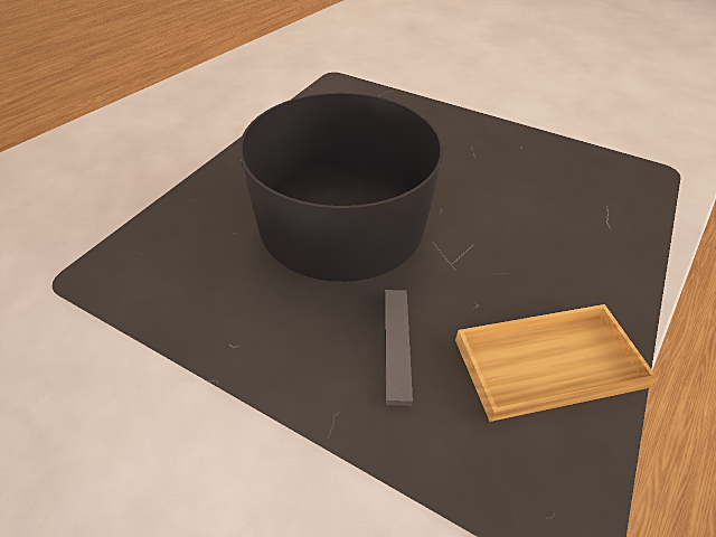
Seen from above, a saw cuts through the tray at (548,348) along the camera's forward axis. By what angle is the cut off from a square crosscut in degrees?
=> Around 12 degrees.
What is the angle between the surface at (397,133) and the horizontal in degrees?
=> Around 87 degrees.
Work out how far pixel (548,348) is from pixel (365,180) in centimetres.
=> Around 19.3 cm.
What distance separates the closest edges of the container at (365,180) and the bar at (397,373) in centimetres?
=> Around 1.7 cm.
